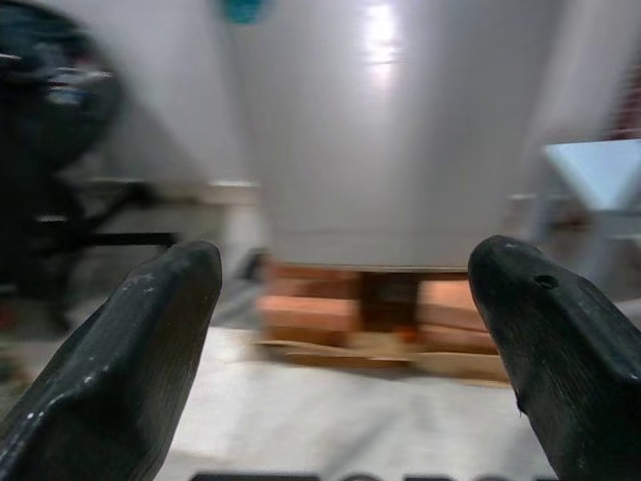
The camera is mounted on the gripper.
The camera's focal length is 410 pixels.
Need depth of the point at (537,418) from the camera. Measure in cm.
Estimated at 7.3 centimeters.
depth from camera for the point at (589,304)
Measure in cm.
I'd estimate 6.7 centimeters.
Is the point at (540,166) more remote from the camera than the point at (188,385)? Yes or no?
Yes
